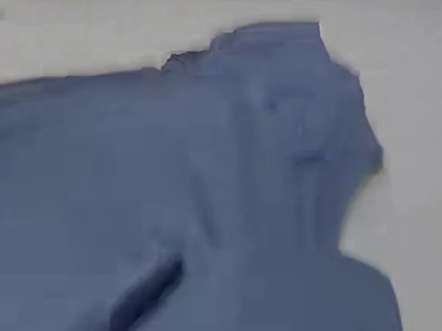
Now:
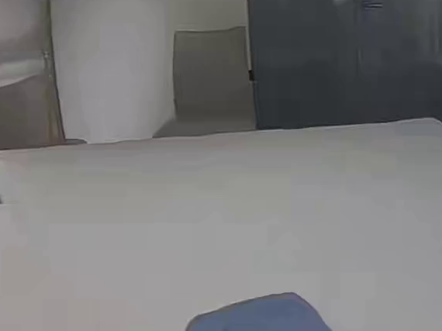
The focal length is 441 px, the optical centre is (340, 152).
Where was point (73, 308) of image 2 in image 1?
[64, 69]
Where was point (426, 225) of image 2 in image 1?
[401, 24]
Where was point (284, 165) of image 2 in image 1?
out of view
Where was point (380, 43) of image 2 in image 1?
out of view
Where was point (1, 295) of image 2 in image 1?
[0, 70]
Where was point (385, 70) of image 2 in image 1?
out of view
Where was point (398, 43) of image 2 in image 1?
out of view
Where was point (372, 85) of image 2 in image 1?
out of view
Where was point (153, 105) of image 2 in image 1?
out of view
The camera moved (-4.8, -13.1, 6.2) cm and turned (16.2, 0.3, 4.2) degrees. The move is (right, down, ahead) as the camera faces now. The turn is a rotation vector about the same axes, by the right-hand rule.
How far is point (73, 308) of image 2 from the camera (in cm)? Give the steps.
In image 1: (64, 69)
Lens distortion: too large to triangulate
Depth by eye ≈ 46.6 cm
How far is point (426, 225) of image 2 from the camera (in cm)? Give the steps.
In image 1: (401, 24)
Lens distortion: too large to triangulate
Depth by eye ≈ 69.5 cm
